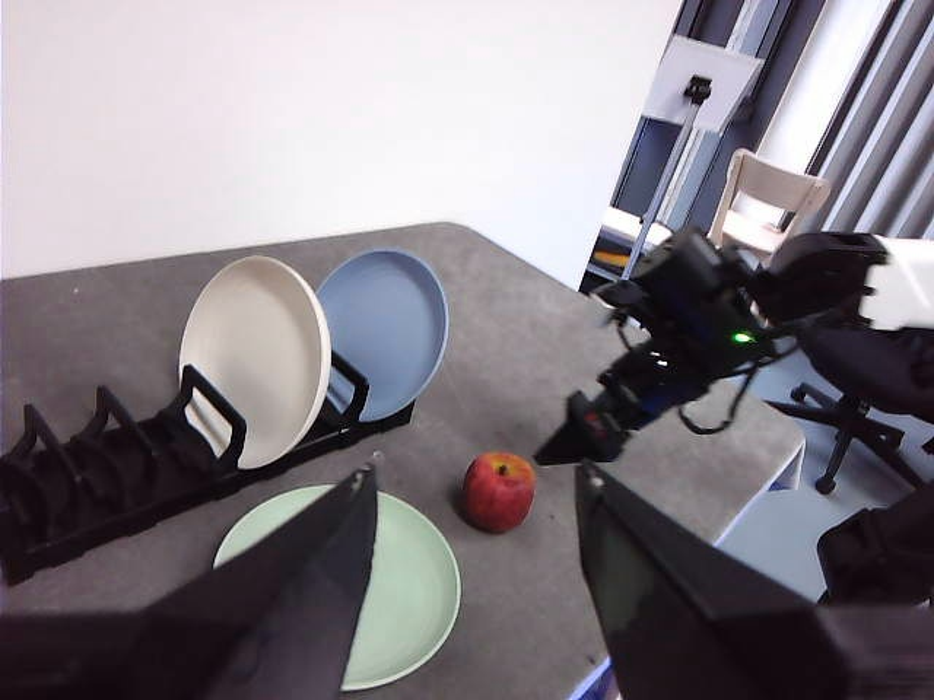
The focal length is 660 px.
By my estimate, the apple is 62.7 cm from the camera.
Side to side, the width of the apple is about 7.1 cm.
By my estimate, the green plate is 56.8 cm from the camera.
